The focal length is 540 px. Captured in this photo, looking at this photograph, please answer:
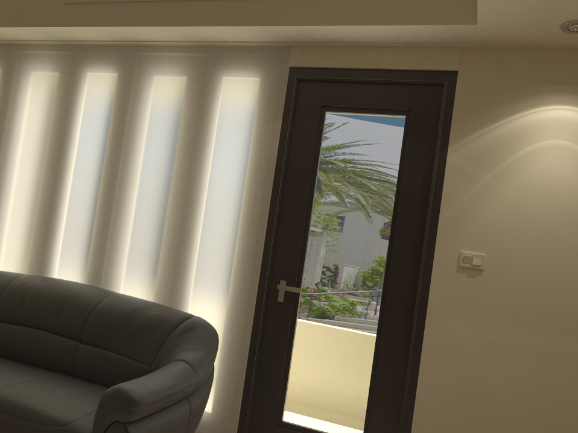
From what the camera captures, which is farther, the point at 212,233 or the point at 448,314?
the point at 212,233

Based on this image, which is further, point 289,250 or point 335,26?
point 289,250

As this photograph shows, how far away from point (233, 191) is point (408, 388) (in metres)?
1.56

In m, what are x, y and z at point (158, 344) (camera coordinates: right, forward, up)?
(-0.74, 3.03, -0.72)

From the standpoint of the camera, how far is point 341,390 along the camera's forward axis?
10.2 ft

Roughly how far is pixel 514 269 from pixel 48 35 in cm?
345

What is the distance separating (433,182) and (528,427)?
136 centimetres

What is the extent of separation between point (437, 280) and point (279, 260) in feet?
3.08

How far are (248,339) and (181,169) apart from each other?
1.18m

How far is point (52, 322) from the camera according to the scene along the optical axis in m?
3.23

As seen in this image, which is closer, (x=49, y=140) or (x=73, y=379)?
(x=73, y=379)

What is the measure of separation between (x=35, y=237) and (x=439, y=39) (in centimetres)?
304

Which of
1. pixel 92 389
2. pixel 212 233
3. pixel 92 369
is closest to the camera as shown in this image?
pixel 92 389

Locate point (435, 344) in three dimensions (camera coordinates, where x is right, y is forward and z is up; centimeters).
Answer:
(80, 292, -69)

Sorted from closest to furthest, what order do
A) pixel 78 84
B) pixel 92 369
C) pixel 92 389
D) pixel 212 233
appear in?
pixel 92 389, pixel 92 369, pixel 212 233, pixel 78 84

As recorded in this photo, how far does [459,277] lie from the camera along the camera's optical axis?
9.55 ft

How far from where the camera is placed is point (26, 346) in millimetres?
3244

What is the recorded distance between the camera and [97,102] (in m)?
3.79

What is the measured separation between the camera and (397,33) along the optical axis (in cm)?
294

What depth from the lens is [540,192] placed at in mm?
2818

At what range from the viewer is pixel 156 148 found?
3.60 m

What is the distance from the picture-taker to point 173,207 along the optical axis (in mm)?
3514

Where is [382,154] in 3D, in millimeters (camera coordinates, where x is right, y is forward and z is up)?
(554, 3165, 369)
